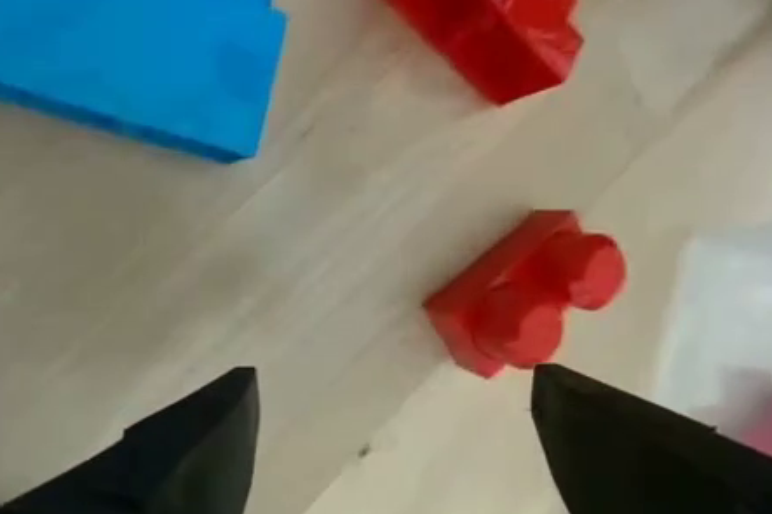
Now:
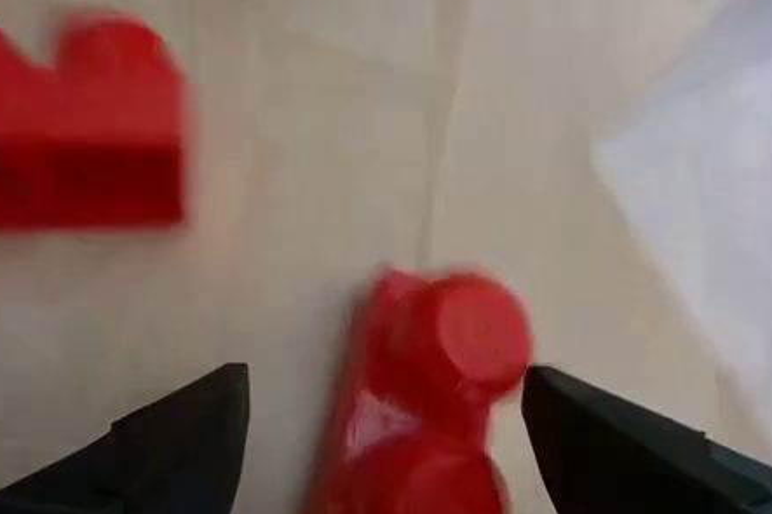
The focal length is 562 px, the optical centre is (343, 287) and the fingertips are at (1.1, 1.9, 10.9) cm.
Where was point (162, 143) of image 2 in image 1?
[558, 76]
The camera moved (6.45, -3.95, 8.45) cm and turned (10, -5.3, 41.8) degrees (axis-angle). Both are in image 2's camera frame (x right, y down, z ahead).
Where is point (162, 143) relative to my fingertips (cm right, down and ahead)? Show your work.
Match in image 1: (558, 76)
Lens distortion: small
Corrected for the turn = (558, 76) rotated by (-10, 5.3, -41.8) degrees = (441, 69)
Parallax in x = 441 − 162 = 279 px
Pixels from centre = 441 − 343 = 98 px
Depth = (focal length × move right − pixels from centre × move ahead) / parallax = (562 × 6.45 − 98 × 8.45) / 279 = (3624.9 − 828.1) / 279 = 2796.8 / 279 = 10.0 cm
Right of the camera = (x − centre x) × depth / focal length = (162 − 343) × 10.0 / 562 = -3.2 cm
Down from the camera = (y − centre y) × depth / focal length = (143 − 287) × 10.0 / 562 = -2.6 cm
Offset = (right, down, depth) − fingertips = (-3.2, -2.6, 10.0) − (1.1, 1.9, 10.9) = (-4.3, -4.5, -0.9) cm
Is that point where the fingertips would close? no
